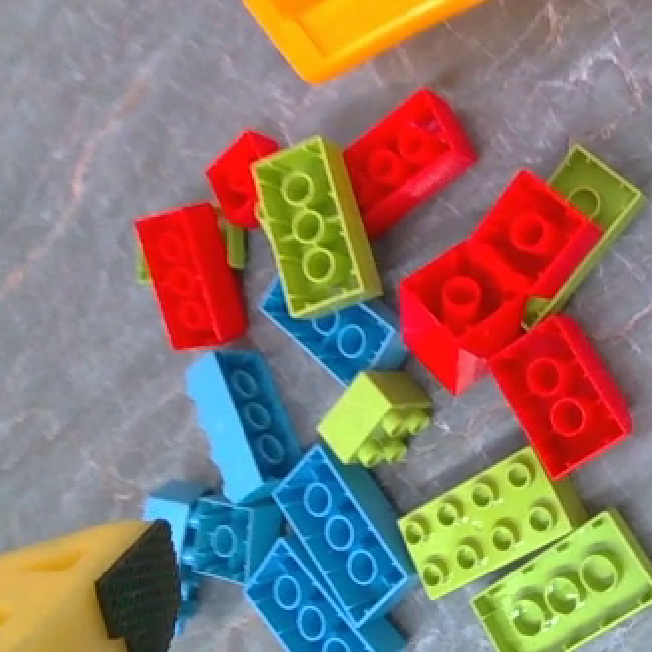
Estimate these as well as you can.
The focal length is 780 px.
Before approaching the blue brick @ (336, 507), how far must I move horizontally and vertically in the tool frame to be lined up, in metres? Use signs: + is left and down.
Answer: +0.043, +0.148
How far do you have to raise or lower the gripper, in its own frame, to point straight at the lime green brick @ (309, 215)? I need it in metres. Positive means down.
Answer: +0.043
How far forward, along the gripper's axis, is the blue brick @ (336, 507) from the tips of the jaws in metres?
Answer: 0.165
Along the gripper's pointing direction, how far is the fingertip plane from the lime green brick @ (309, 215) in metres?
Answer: 0.213
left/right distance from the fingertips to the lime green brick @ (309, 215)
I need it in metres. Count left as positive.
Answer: +0.053
